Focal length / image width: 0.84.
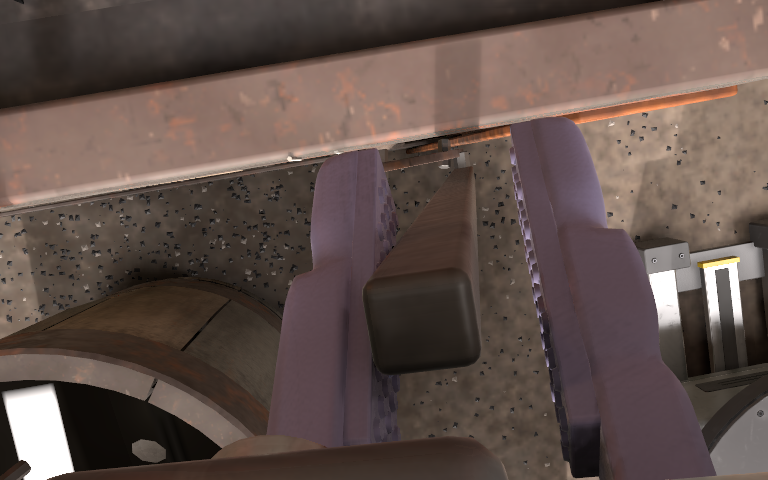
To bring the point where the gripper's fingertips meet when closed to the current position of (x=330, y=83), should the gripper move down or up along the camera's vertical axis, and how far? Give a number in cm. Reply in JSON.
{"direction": "up", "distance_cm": 3.8}

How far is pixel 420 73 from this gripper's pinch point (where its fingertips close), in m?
0.098

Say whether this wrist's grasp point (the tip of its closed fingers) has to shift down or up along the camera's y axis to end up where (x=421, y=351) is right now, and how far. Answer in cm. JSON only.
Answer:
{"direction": "down", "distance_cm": 2.4}

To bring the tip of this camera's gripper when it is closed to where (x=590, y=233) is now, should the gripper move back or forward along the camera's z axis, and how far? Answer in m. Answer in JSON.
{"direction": "back", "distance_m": 0.030}

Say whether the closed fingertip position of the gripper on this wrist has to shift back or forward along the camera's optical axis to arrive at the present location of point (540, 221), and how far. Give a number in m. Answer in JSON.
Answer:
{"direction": "back", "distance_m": 0.026}

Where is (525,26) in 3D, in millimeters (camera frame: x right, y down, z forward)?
(45, -68, 207)

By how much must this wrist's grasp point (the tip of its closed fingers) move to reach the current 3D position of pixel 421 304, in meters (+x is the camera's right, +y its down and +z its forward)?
(0.003, 0.019, -0.044)

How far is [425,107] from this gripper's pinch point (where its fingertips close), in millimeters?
96

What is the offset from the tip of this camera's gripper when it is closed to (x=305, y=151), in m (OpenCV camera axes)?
(-0.026, -0.017, 0.089)

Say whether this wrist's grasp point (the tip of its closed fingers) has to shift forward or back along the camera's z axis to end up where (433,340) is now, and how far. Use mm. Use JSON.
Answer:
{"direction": "back", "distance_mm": 44}

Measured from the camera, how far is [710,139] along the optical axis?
3.323ft

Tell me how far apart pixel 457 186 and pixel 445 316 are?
0.155 meters

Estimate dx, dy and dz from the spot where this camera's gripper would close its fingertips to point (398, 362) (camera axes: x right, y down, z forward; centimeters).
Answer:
(0.0, 2.5, -4.3)

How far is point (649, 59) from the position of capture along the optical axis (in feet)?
0.691

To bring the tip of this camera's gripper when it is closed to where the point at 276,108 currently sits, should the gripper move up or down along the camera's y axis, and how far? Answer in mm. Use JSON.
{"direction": "up", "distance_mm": 30}

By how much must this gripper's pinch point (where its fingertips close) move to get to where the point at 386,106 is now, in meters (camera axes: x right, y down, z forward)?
(0.000, -0.031, 0.089)

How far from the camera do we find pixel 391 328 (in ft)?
0.246

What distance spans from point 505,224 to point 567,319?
3.091 ft

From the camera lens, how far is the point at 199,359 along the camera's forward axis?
56.9 centimetres
